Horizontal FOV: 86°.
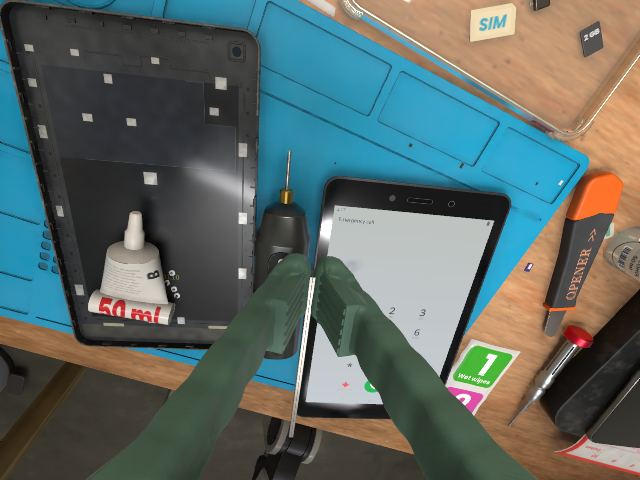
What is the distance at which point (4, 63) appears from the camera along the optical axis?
0.583 ft

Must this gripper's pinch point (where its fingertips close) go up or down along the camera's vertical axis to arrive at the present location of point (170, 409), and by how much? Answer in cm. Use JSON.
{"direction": "down", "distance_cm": 1.9}

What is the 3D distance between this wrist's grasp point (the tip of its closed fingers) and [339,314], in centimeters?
3.9

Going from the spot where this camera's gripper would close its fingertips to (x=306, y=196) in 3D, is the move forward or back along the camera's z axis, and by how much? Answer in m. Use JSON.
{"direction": "forward", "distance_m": 0.044}

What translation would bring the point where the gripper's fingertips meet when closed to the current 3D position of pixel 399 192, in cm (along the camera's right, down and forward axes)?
(5.5, -5.2, 3.9)

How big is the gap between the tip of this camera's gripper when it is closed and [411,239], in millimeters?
88

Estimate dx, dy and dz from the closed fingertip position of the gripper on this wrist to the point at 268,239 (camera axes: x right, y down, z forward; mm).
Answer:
(-24, -22, 20)

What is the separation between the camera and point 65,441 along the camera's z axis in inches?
52.81

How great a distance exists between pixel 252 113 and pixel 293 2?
59mm

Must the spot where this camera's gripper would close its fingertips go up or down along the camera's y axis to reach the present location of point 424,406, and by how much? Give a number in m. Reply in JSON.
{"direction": "down", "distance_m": 0.025}

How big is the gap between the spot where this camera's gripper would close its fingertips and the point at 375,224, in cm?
7.0

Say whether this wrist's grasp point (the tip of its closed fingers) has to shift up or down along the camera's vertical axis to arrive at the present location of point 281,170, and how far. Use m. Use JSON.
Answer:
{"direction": "up", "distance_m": 0.065}

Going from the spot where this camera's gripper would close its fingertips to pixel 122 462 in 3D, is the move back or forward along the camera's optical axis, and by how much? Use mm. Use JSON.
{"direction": "back", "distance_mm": 106}

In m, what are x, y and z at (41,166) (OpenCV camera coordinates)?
(-0.161, -0.042, 0.198)

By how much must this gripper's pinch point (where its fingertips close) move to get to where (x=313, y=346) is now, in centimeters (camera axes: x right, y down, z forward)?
(0.0, 5.9, 8.6)

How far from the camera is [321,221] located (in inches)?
8.63

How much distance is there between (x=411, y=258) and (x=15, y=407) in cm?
166.6

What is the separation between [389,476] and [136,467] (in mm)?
1875

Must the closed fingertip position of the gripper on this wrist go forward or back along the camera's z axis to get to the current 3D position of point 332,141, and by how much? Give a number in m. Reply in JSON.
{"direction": "forward", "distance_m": 0.031}

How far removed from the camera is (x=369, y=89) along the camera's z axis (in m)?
0.20
